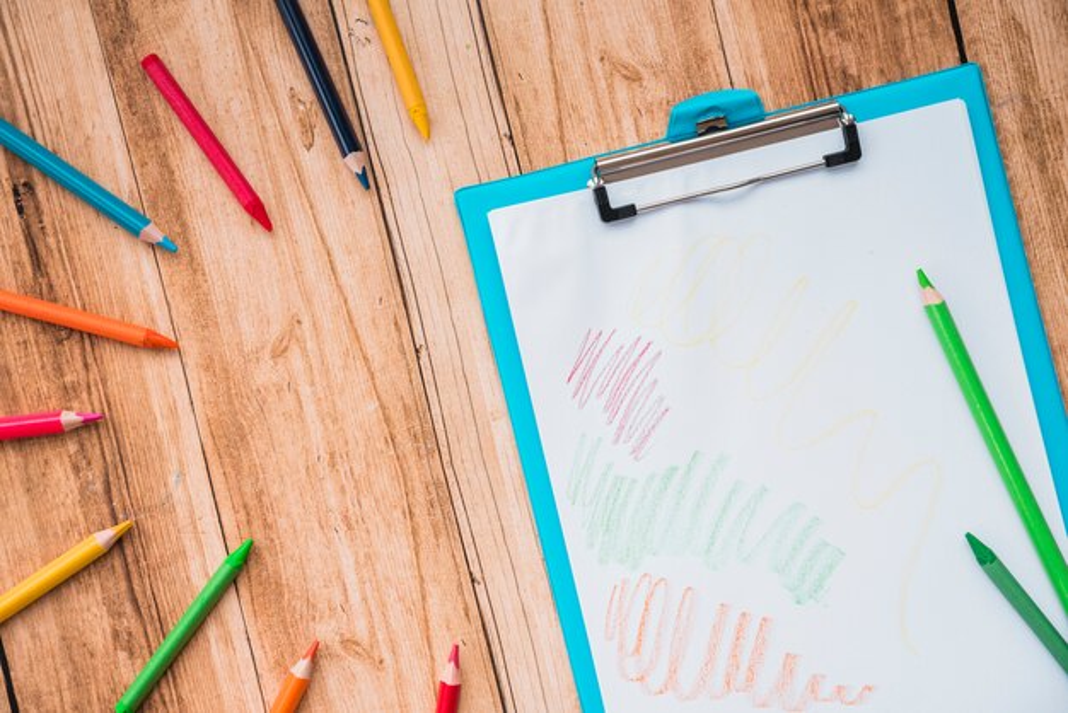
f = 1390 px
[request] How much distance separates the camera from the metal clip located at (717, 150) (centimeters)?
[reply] 59.1
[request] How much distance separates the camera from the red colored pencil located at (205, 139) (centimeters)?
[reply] 60.9
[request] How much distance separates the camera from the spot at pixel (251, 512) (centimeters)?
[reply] 61.5
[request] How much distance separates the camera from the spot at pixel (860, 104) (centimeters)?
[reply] 59.5
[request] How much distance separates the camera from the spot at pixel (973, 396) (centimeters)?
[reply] 58.3
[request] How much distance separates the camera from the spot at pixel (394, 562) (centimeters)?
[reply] 61.1
